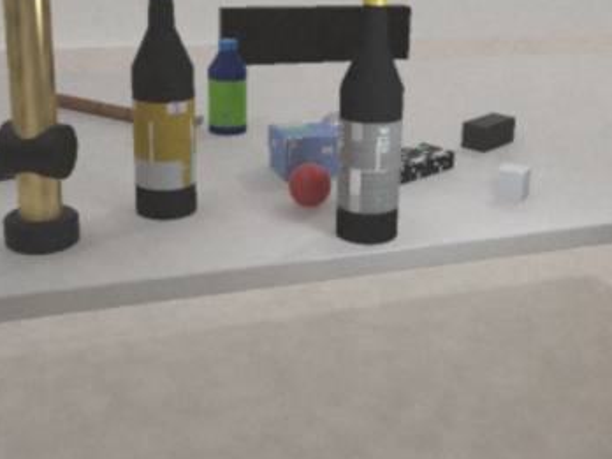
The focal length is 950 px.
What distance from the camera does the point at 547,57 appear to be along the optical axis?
89.37 inches

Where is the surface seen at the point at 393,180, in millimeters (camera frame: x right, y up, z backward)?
(103, 59, -1120)

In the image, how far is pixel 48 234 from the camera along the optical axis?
1094 mm

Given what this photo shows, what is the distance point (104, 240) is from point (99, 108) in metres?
0.553

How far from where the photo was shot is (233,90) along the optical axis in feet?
5.047

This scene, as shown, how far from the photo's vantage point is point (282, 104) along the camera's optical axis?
1.767 metres

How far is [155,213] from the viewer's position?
120.5 cm

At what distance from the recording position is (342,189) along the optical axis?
1132 mm

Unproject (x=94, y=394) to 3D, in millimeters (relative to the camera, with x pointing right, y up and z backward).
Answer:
(-450, -350, -2124)

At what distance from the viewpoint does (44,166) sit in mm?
1068

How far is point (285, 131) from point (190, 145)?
8.13 inches

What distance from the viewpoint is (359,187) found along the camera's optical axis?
3.653 feet

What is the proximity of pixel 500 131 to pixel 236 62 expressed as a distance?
0.443 m

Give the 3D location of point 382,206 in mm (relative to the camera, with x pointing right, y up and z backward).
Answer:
(91, 28, -1124)

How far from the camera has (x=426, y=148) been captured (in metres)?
1.423

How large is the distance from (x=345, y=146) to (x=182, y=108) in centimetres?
21.0
